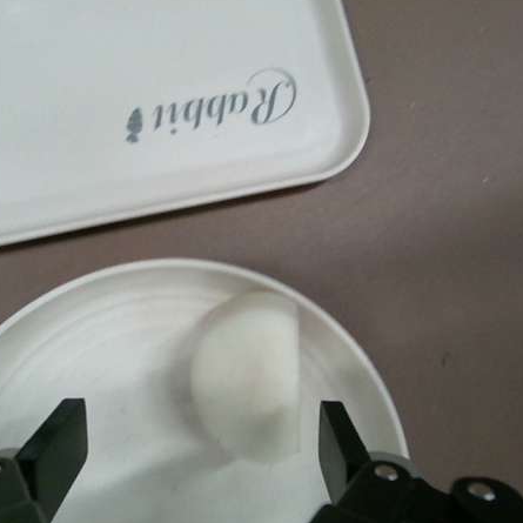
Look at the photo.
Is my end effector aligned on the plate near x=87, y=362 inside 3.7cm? no
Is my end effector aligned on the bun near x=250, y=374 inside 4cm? yes
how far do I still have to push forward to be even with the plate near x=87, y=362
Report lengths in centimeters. 3.1cm
